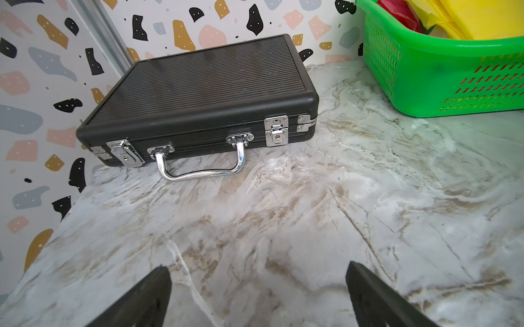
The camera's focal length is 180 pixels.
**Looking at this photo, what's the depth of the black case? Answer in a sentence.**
The scene depth at the black case is 23.3 centimetres.

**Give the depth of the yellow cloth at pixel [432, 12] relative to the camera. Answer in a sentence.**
The distance between the lens and the yellow cloth at pixel [432, 12] is 21.4 centimetres.

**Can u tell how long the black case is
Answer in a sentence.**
Tip to tip, the black case measures about 28.2 centimetres.

